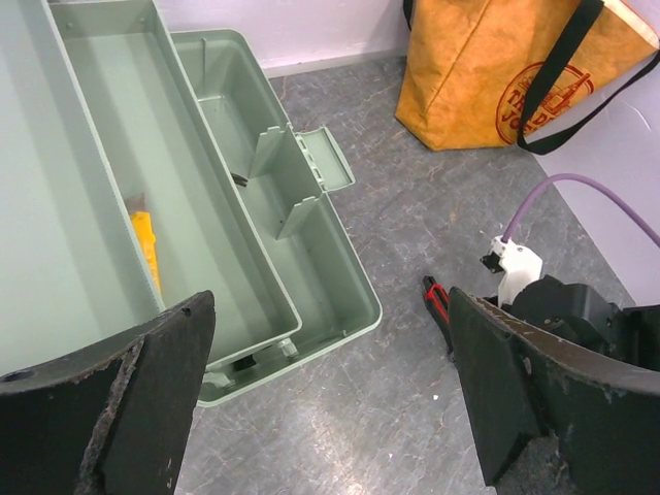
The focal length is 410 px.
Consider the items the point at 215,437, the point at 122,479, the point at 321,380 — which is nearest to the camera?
the point at 122,479

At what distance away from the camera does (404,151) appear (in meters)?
0.696

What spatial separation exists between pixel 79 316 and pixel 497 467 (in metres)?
0.250

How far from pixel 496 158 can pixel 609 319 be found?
1.566 ft

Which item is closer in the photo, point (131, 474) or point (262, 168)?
point (131, 474)

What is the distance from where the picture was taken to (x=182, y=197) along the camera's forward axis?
38.6cm

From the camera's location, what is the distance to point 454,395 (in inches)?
21.66

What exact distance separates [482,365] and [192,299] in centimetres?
9.3

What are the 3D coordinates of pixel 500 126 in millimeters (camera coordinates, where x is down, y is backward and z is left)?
(-220, -724, -296)

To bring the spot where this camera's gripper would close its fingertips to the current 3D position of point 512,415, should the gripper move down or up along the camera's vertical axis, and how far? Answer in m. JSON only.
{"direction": "down", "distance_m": 0.020}

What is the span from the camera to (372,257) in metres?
0.594

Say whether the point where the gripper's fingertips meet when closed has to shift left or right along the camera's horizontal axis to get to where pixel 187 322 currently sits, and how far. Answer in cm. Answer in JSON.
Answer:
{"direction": "left", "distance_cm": 4.3}

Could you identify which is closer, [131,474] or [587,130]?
[131,474]

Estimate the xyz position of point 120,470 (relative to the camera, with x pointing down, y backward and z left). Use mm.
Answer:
(47, -84, 46)

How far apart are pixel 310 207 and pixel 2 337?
0.322 meters

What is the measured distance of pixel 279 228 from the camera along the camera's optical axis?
55.7cm

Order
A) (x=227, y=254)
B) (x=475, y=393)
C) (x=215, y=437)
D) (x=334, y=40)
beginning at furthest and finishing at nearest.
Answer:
(x=334, y=40)
(x=215, y=437)
(x=227, y=254)
(x=475, y=393)

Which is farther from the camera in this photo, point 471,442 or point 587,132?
point 587,132

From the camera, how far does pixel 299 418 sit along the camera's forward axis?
47.7 centimetres

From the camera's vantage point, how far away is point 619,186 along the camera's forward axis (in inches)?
28.59

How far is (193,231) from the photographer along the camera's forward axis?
1.236 feet

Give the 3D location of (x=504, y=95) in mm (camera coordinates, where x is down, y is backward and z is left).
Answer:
(-262, -685, -288)

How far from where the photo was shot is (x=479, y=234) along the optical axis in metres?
0.676

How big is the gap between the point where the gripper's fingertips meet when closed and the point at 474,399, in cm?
5.8

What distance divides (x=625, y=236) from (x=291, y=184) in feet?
2.077

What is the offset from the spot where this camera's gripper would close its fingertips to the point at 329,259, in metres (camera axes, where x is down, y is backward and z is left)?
(-0.006, -0.353, 0.006)

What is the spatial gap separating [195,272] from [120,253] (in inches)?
3.95
